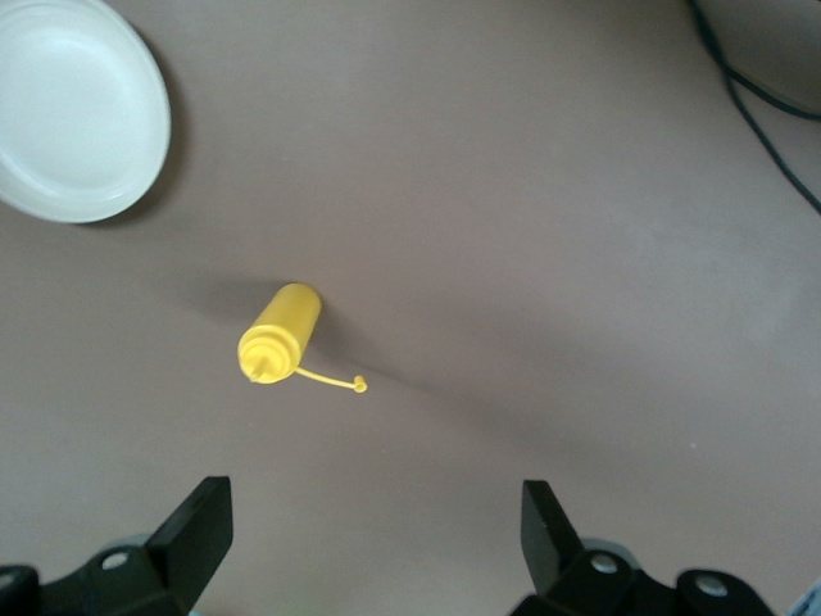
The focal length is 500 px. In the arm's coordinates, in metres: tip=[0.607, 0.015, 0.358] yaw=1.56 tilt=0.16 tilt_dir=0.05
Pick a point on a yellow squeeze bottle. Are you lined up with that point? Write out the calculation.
Yellow squeeze bottle: at (272, 345)
Going straight down, the gripper lands at: (395, 273)
Gap right in the picture ≈ -0.091 m
Gap up in the picture ≈ -0.024 m
Picture right, in the arm's axes = (cos(yaw), sin(yaw)) = (cos(1.56), sin(1.56)) = (0.011, 1.000)
Picture up, in the arm's axes = (-sin(yaw), cos(yaw)) = (-1.000, 0.011)
Move = gap right × picture right + gap up × picture up = -0.091 × (0.011, 1.000) + (-0.024) × (-1.000, 0.011) = (0.023, -0.091) m
Goal = tip + move = (0.607, 0.015) + (0.023, -0.091) = (0.630, -0.076) m
Distance to move = √(0.023² + (-0.091)²) = 0.094 m
Lined up (within 0.02 m)? 0.094 ≥ 0.02, so no
